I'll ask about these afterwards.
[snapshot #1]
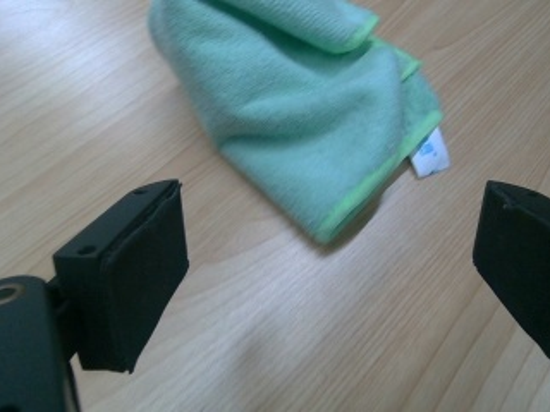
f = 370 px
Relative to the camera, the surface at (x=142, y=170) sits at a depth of 20.4 centimeters.
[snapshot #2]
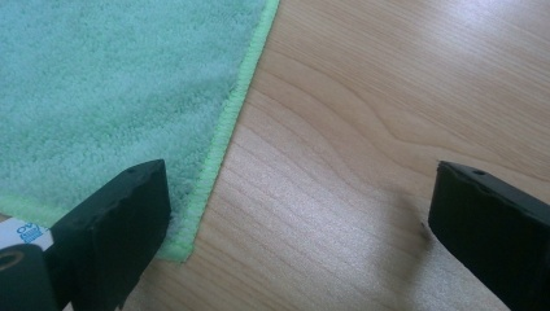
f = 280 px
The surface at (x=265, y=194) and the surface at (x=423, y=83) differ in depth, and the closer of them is the surface at (x=265, y=194).
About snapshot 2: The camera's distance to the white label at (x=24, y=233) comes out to 9.1 centimeters.
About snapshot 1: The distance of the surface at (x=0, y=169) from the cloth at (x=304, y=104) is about 16.5 centimeters.
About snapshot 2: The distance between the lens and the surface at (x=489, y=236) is 6.7 centimeters.
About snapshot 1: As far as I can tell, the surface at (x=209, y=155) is 20.7 centimeters from the camera.
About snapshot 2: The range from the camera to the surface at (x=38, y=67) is 12.2 centimeters.
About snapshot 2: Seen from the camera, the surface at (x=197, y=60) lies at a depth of 12.8 centimeters.
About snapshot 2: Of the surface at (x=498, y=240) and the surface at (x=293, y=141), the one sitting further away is the surface at (x=293, y=141).
